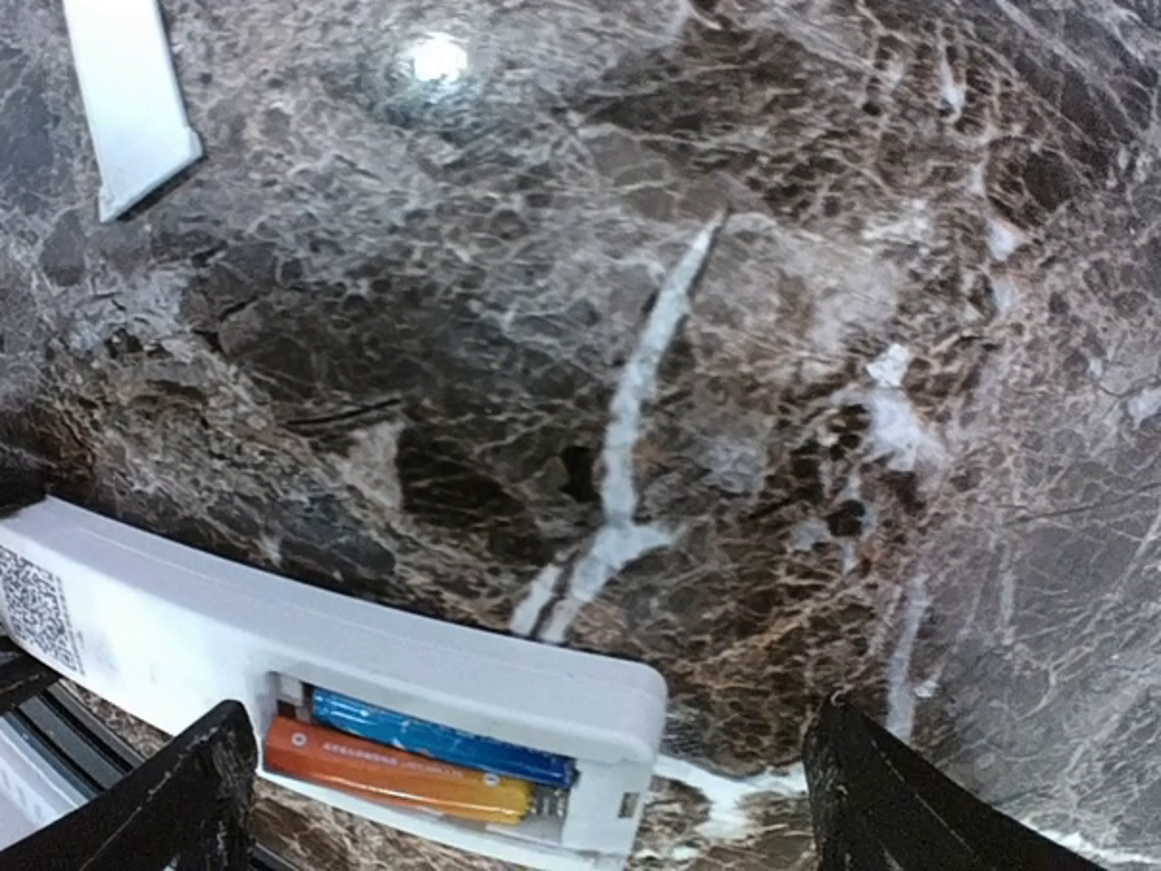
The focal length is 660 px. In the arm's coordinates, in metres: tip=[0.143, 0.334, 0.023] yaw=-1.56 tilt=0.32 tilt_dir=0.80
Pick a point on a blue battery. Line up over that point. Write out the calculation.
Blue battery: at (423, 737)
Spot straight below the gripper: (530, 745)
Offset right in the image ≈ -0.015 m
Offset up in the image ≈ 0.003 m
Image right, in the arm's axes = (cos(yaw), sin(yaw)) = (cos(-1.56), sin(-1.56)) = (0.011, -1.000)
Image up, in the arm's axes = (-sin(yaw), cos(yaw)) = (1.000, 0.011)
Move = offset right · image right + offset up · image up = -0.015 · (0.011, -1.000) + 0.003 · (1.000, 0.011) = (0.003, 0.015) m
Goal = tip + move = (0.143, 0.334) + (0.003, 0.015) = (0.146, 0.349) m
Length of the move = √(0.003² + 0.015²) = 0.015 m
Lined up to begin with (within 0.02 m)? 0.015 < 0.02, so yes
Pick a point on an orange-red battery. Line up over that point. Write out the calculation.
Orange-red battery: at (346, 764)
Spot straight below the gripper: (530, 745)
Offset right in the image ≈ -0.028 m
Offset up in the image ≈ -0.005 m
Image right, in the arm's axes = (cos(yaw), sin(yaw)) = (cos(-1.56), sin(-1.56)) = (0.011, -1.000)
Image up, in the arm's axes = (-sin(yaw), cos(yaw)) = (1.000, 0.011)
Move = offset right · image right + offset up · image up = -0.028 · (0.011, -1.000) + (-0.005) · (1.000, 0.011) = (-0.005, 0.028) m
Goal = tip + move = (0.143, 0.334) + (-0.005, 0.028) = (0.138, 0.362) m
Length of the move = √((-0.005)² + 0.028²) = 0.028 m
Lined up to begin with (within 0.02 m)? 0.028 ≥ 0.02, so no
